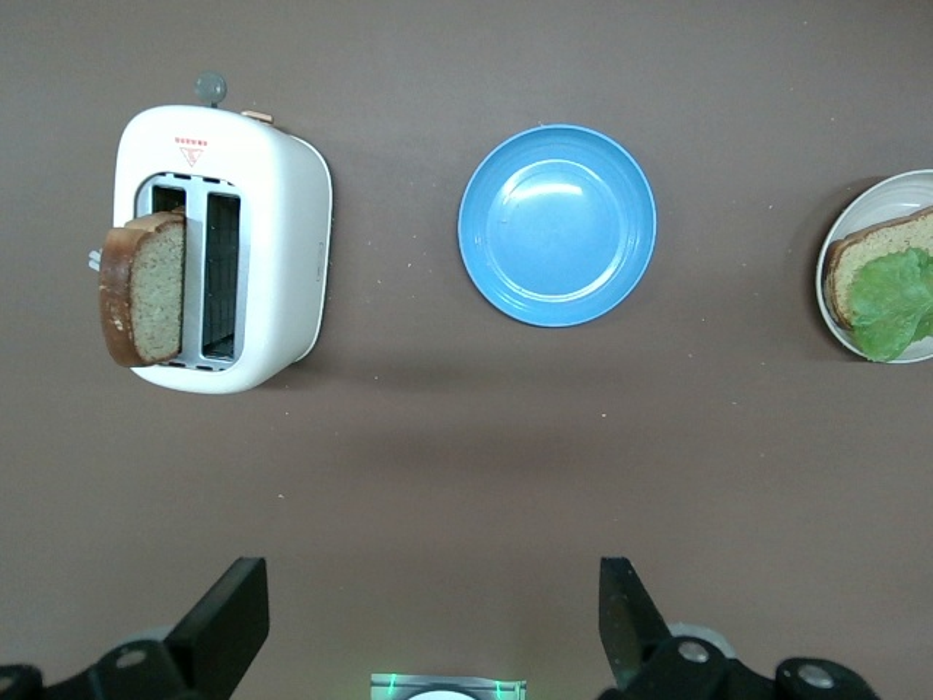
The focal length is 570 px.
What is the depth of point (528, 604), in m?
0.684
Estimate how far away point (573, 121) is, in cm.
56.6
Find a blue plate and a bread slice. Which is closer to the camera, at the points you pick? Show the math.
Blue plate: pixel (559, 219), depth ≈ 57.9 cm
Bread slice: pixel (143, 251), depth ≈ 37.7 cm
Depths: 37.7 < 57.9
Closer: bread slice
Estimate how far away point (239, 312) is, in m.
0.444
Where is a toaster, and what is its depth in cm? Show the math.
Location: (251, 183)
Edges: (223, 110), (223, 393)
Size in pixels = 393 - 110 = 283 px
Real size ≈ 21.7 cm
Distance from the camera = focal length * real size / size in pixels = 570 * 21.7 / 283 = 43.7 cm
